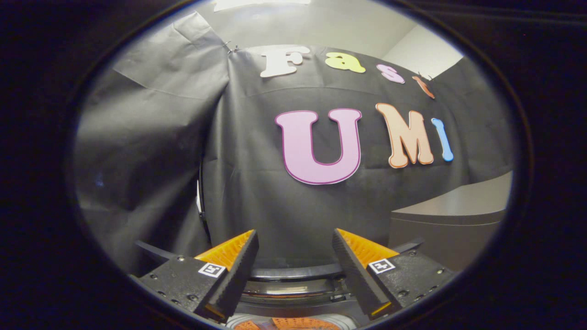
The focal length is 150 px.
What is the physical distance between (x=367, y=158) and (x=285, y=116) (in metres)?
0.34

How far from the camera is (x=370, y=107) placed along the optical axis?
495 mm

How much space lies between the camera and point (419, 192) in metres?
0.46

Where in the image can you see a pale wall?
[422,51]

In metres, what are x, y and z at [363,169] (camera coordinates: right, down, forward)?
(0.227, -0.006, 0.476)

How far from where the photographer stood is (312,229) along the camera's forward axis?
0.46m

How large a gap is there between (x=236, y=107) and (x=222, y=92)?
0.328ft

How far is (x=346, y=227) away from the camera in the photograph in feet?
1.50

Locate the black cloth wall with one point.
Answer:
(257,193)

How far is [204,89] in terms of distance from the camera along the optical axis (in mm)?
379

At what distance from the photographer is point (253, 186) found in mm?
479

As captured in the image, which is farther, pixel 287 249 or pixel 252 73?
pixel 252 73

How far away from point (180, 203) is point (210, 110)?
1.157ft

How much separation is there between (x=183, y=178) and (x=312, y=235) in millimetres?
450

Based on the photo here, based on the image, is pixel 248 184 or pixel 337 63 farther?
pixel 337 63

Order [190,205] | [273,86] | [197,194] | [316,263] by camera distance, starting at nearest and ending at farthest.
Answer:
[190,205] → [197,194] → [316,263] → [273,86]

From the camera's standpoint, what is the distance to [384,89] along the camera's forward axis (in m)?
0.53

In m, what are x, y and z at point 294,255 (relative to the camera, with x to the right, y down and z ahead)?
(-0.009, 0.335, 0.445)

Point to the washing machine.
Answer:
[293,273]

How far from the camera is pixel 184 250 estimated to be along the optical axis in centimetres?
26.7
